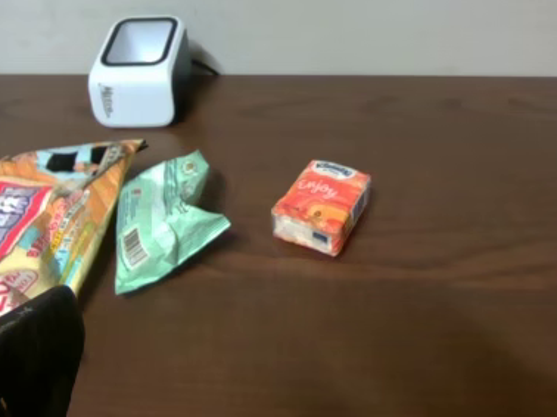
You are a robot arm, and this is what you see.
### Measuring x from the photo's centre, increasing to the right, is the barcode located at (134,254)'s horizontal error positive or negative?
negative

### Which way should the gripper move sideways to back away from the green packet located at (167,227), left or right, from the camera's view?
right

